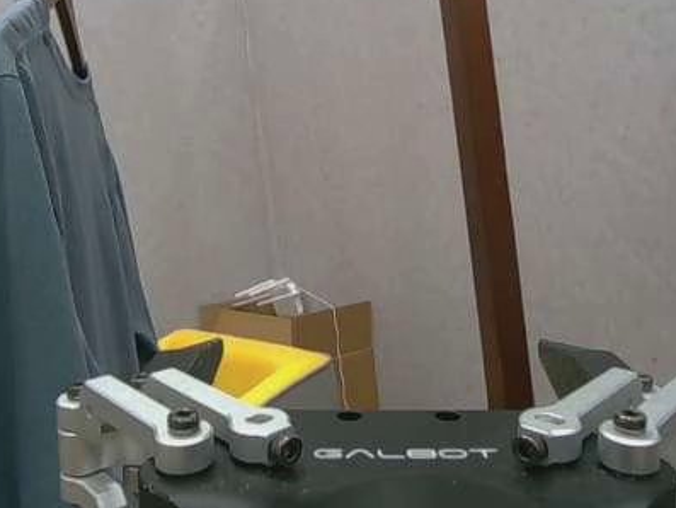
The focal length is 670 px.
More than 1.1m between the camera and point (603, 244)? Answer: Yes
How far away does the rack at (469, 125) sit from the point where this was shot? Use metres. Just the number. Answer: 0.70
What distance is there between point (630, 207) and point (595, 72)? Use metres. Just the number. Answer: 0.31
Need the farther of point (351, 9) and point (620, 51) from the camera. Answer: point (351, 9)
Please report the distance between the lens and point (595, 72). Use metres. Just the number. Answer: 1.45
Point (630, 207) or point (315, 287), which one's closer? Answer: point (630, 207)
What's the camera's distance to point (276, 227)? Use metres. Just the number. Answer: 2.51
dist the rack at (469, 125) to point (276, 227)? Use metres. Just the number. Answer: 1.85
